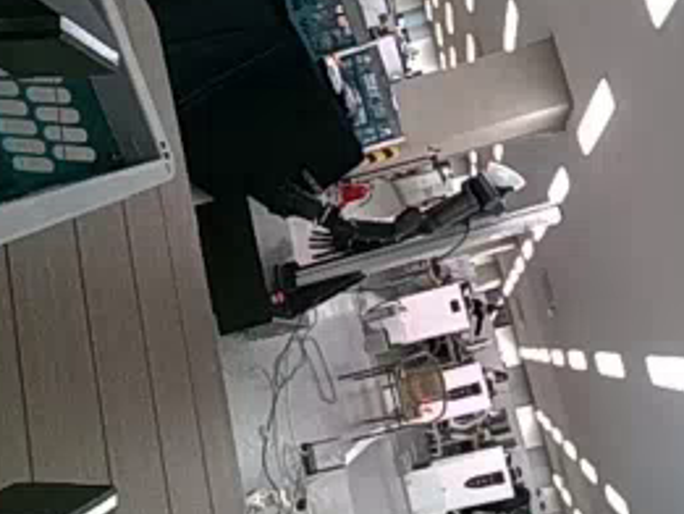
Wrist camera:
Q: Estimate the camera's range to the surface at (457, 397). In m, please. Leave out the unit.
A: 5.278
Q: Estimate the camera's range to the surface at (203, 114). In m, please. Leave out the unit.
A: 2.200
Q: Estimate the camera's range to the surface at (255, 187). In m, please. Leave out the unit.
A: 2.550
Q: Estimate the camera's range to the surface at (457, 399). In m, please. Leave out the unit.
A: 5.229
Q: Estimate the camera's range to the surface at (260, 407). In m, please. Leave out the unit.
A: 2.797
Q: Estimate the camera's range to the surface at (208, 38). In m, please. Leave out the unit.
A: 1.944
